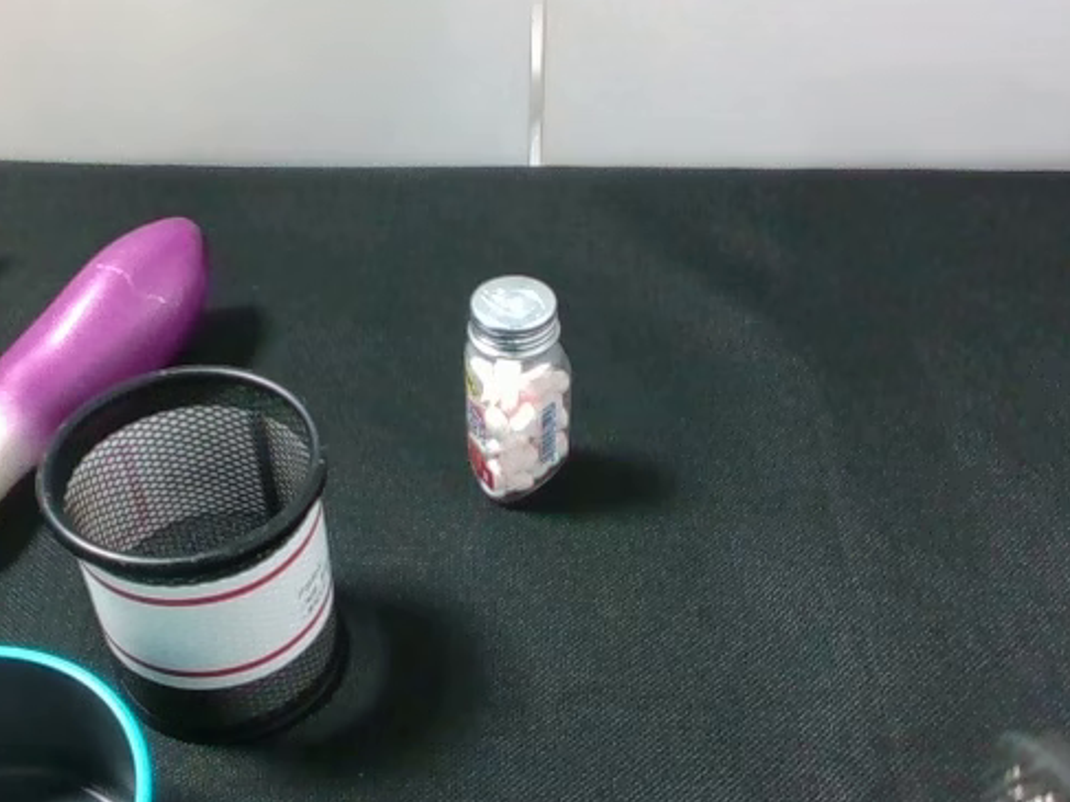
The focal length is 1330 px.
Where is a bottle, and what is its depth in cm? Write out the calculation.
Pixel: (517, 407)
Edges: (517, 275), (517, 499)
Size in pixels = 499 - 275 = 224 px
Physical size ~ 8.9 cm
Depth = focal length * physical size / size in pixels = 1330 * 8.9 / 224 = 52.8 cm
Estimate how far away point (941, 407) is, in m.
0.553
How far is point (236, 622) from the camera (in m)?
0.410
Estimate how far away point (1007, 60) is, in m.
0.660
